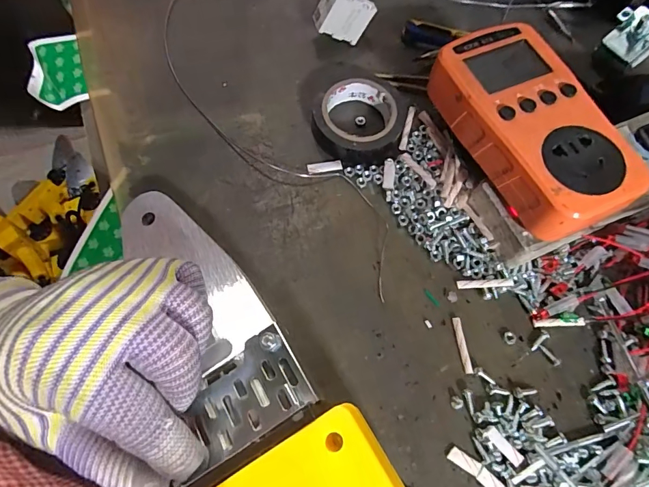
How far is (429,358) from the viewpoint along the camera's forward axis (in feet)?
0.789

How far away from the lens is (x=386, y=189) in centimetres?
27.5

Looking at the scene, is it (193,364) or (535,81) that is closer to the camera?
(193,364)

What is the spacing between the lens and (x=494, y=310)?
0.251 meters

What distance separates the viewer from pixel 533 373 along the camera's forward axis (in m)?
0.240

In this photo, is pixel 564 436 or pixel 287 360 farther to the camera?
pixel 564 436

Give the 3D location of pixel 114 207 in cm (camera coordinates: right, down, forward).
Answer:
(-13.6, -2.3, 26.6)

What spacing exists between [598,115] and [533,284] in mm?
101

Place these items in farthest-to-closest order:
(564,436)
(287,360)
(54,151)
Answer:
(54,151) > (564,436) > (287,360)

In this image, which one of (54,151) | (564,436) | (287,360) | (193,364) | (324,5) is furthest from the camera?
(54,151)

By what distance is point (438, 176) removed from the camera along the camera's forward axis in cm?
27.2

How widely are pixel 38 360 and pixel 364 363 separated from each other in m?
0.156

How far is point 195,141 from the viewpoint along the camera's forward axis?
28.4 centimetres

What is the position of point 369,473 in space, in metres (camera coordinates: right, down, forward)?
(0.018, 0.092, 0.165)

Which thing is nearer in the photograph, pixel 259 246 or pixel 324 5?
pixel 259 246

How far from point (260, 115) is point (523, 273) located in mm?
204

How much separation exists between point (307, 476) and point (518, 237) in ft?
0.545

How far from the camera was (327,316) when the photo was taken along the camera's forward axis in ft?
0.803

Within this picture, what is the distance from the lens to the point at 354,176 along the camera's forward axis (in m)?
0.279

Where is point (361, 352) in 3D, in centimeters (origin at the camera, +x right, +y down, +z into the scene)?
(2.1, 6.3, 23.8)

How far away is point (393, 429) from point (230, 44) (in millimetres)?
287

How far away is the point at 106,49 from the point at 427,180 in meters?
0.258

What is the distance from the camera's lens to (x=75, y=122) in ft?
3.779
